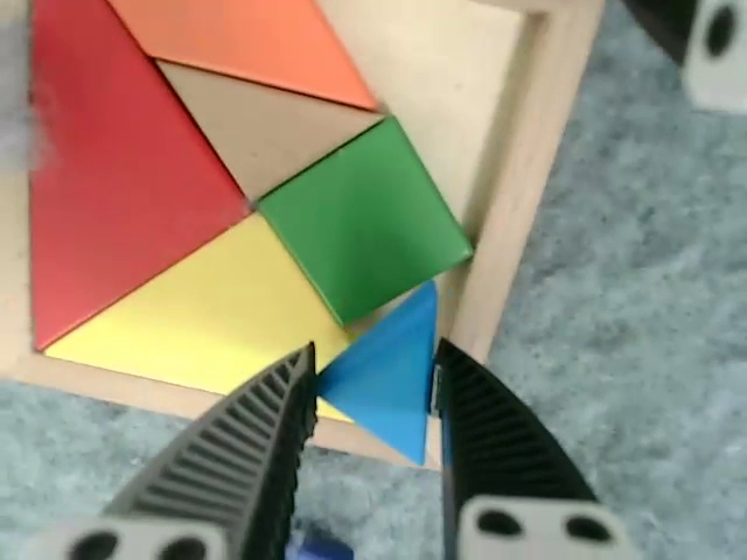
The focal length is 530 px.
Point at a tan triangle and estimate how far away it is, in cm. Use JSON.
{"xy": [263, 135], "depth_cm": 11.2}
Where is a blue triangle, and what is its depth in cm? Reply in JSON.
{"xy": [392, 373], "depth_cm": 11.3}
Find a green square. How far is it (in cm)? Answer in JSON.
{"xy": [361, 222], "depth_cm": 11.7}
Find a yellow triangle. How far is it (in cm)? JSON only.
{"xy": [210, 315], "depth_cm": 12.8}
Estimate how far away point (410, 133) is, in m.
0.118
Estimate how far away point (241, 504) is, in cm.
7.9
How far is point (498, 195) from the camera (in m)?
0.114
